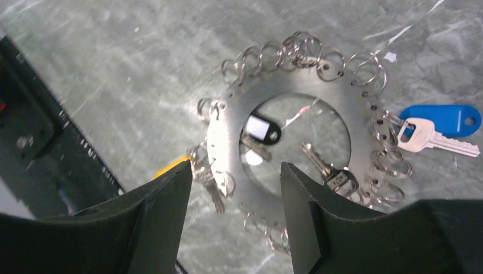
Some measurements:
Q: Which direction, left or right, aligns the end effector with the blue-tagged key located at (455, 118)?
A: Right, judging by the image.
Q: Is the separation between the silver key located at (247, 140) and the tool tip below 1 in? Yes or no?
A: no
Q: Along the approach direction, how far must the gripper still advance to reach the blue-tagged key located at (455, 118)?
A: That'd be 1.4 in.
